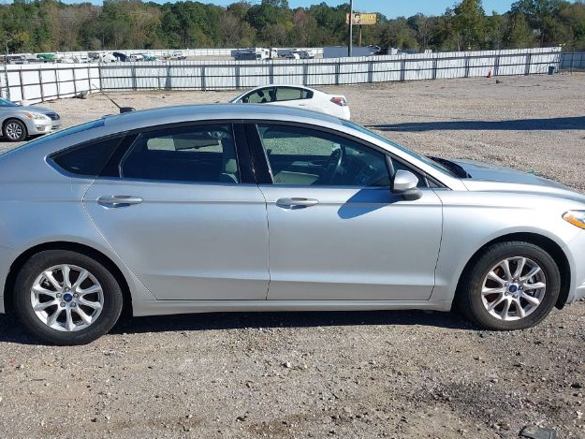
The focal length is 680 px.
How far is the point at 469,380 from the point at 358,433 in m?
1.03

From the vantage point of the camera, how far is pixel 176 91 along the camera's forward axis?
43.9 m

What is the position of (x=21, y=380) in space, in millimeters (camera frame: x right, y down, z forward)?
(-1762, 1045, 4284)

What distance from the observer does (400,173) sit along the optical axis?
4.79 meters

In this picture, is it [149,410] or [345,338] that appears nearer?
[149,410]

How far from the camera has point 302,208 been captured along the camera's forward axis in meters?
4.76

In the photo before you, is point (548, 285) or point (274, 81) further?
point (274, 81)

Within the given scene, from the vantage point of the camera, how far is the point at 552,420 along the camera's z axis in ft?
12.8

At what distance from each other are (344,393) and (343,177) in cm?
158

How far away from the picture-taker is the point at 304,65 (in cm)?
4684

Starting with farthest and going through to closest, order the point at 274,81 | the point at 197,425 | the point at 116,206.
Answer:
the point at 274,81, the point at 116,206, the point at 197,425

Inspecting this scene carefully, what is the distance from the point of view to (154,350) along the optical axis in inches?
188

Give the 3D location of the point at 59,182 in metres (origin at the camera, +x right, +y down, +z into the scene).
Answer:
(-1.64, -0.26, 4.70)

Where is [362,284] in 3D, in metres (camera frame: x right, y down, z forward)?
(0.51, 0.47, 4.91)

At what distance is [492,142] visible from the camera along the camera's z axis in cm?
1647

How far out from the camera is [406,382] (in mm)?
4356

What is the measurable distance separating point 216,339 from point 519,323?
227 centimetres

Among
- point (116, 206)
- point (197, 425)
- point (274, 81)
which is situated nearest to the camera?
point (197, 425)

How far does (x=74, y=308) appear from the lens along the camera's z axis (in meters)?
4.73

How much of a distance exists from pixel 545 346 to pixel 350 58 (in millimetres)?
46496

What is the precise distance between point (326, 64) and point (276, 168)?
146 feet

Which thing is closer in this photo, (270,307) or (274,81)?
(270,307)

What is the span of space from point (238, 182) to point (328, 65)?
44.7m
